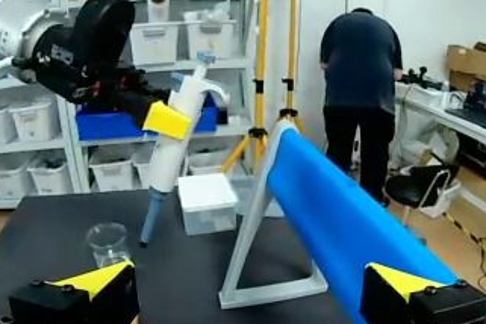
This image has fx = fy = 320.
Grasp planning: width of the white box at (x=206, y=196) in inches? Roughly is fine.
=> I'd say 4 in.
